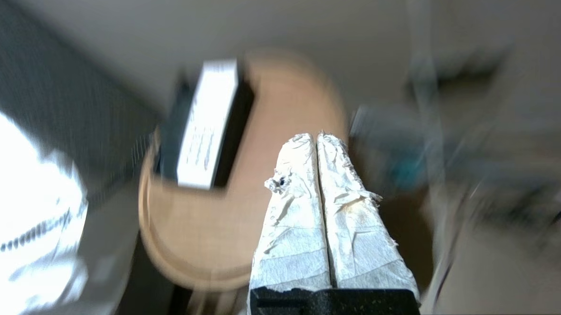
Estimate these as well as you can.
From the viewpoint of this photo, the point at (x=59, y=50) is 0.718 meters away.
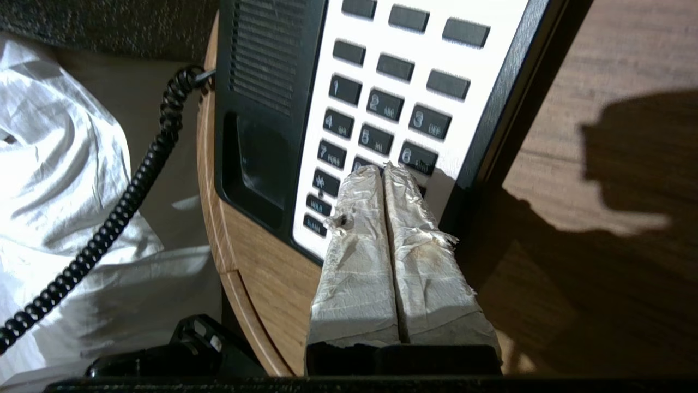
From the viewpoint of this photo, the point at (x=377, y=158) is 0.140 meters away.
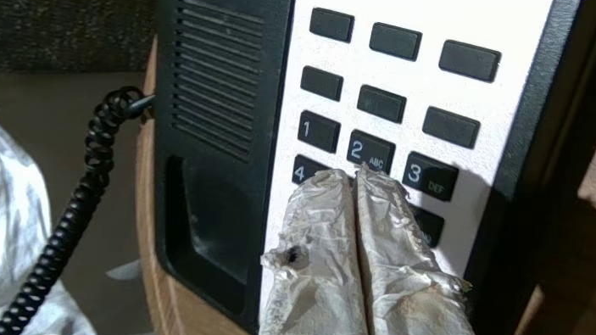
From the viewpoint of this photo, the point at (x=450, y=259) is 0.142 meters away.
